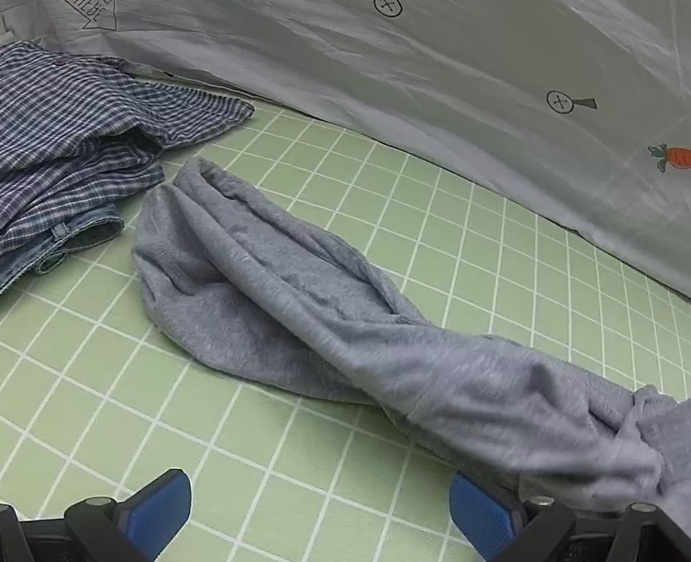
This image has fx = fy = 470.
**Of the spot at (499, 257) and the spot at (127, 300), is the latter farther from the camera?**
no

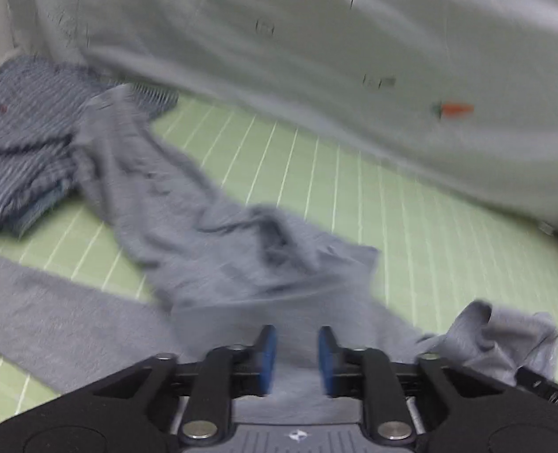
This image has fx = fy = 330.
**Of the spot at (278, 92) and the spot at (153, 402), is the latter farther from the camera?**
no

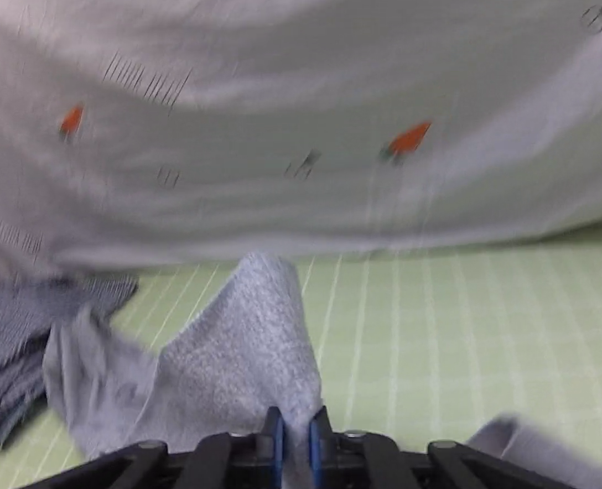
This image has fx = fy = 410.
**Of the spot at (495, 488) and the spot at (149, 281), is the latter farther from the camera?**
yes

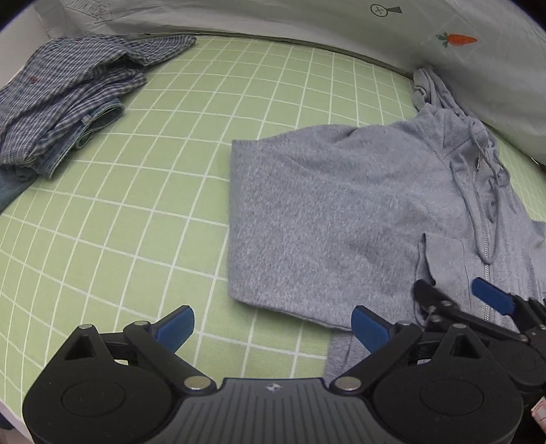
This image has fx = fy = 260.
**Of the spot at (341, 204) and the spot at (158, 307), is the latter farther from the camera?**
no

